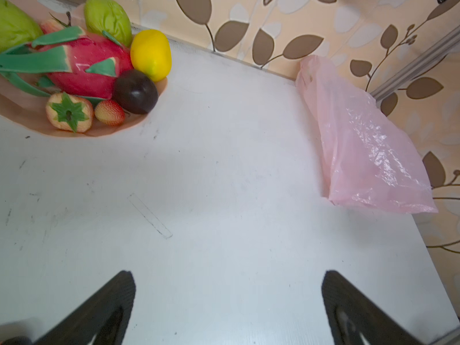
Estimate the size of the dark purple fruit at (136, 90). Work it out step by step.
Physical size ≈ 5.7 cm
Edge pixels: (122, 107), (148, 78)
Size in the image = √((148 − 122)² + (107 − 78)²) = 39 px
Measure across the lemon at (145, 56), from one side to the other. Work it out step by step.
Physical size ≈ 6.0 cm
Edge pixels: (131, 59), (170, 52)
Size in the image = √((170 − 131)² + (59 − 52)²) = 40 px
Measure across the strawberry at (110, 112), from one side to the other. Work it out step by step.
Physical size ≈ 3.5 cm
Edge pixels: (103, 122), (118, 103)
Size in the image = √((118 − 103)² + (122 − 103)²) = 24 px
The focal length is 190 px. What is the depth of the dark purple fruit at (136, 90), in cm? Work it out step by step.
Distance from the camera = focal length × physical size ÷ size in the image = 190 × 5.7 ÷ 39 = 27.8 cm
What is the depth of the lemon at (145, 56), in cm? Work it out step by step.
Distance from the camera = focal length × physical size ÷ size in the image = 190 × 6.0 ÷ 40 = 28.5 cm
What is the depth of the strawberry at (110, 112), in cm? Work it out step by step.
Distance from the camera = focal length × physical size ÷ size in the image = 190 × 3.5 ÷ 24 = 27.7 cm
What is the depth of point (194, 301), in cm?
28.7
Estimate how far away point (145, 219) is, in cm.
30.3
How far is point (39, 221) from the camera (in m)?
0.251
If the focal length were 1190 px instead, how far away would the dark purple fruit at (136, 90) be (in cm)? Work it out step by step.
Distance from the camera = focal length × physical size ÷ size in the image = 1190 × 5.7 ÷ 39 = 173.9 cm
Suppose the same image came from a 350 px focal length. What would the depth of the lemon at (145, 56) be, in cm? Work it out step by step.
Distance from the camera = focal length × physical size ÷ size in the image = 350 × 6.0 ÷ 40 = 52.5 cm
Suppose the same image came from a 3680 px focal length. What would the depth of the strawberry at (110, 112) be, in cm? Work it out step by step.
Distance from the camera = focal length × physical size ÷ size in the image = 3680 × 3.5 ÷ 24 = 536.7 cm
